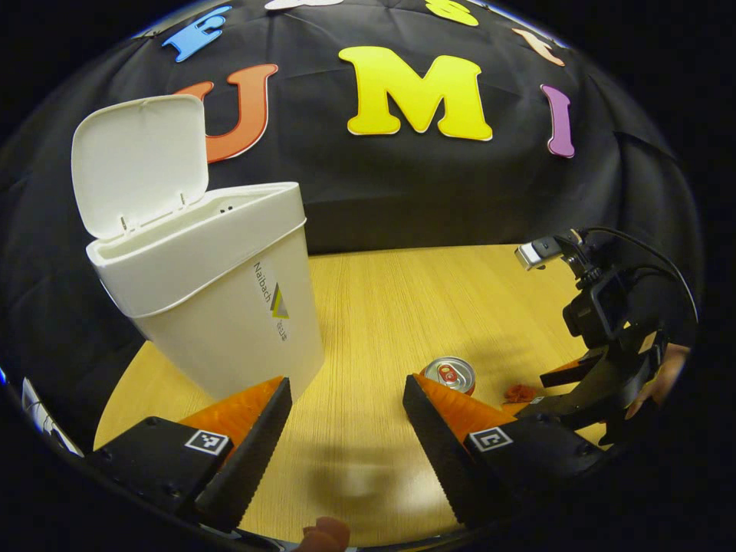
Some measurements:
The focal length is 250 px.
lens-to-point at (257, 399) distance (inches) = 4.1
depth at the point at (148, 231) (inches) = 7.4
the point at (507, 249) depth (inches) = 25.3
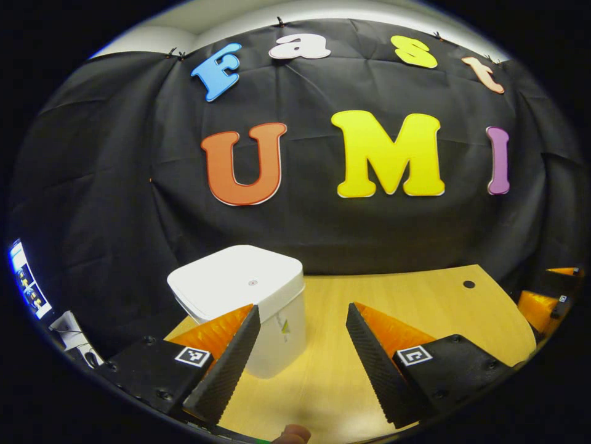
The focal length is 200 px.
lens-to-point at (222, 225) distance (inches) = 26.0
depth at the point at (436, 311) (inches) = 16.5
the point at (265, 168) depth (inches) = 22.9
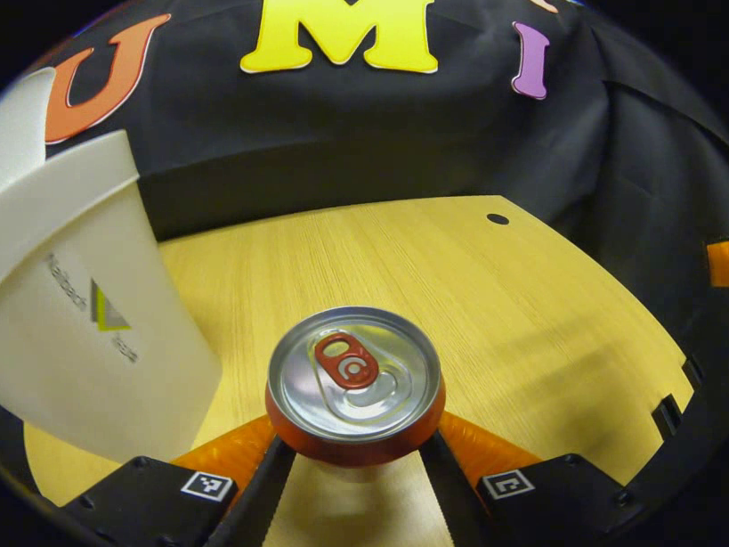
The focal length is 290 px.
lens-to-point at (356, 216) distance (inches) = 22.7
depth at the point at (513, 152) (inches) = 21.8
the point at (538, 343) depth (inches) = 12.7
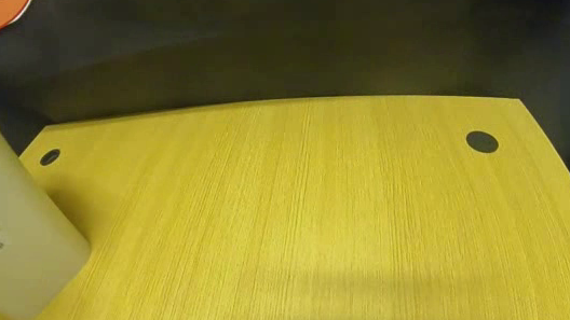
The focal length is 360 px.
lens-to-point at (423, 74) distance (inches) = 22.1
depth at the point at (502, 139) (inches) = 19.8
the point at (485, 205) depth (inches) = 16.3
